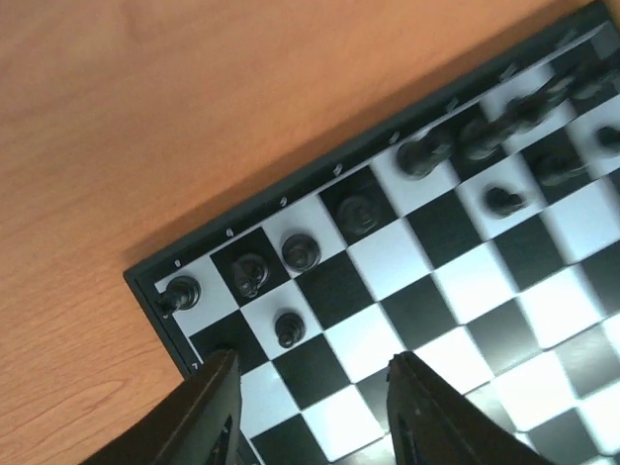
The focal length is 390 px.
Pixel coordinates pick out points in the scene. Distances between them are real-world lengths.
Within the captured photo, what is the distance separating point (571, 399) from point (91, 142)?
0.290 meters

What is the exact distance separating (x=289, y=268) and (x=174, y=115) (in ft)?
0.345

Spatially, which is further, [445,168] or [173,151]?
[173,151]

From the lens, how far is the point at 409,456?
0.081 metres

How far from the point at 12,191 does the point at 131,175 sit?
7.0 cm

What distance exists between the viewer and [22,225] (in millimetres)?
218

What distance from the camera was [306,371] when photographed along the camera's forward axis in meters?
0.200

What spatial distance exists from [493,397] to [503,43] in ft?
0.608

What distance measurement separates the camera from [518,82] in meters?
0.188

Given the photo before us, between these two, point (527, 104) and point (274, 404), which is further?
point (274, 404)

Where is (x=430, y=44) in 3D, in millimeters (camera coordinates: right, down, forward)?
(64, -100, 205)

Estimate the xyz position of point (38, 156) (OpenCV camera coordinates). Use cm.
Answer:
(-15.3, -4.3, 21.5)

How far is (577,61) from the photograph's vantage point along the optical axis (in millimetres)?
187

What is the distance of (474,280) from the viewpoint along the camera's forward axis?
19.4 cm

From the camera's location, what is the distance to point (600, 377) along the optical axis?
0.195m

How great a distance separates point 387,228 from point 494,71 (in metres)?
0.093

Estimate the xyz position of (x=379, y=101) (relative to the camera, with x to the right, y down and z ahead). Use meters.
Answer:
(0.037, -0.070, 0.207)

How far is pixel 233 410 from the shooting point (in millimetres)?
94

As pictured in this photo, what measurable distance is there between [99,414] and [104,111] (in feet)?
0.568

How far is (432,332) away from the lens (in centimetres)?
19.6
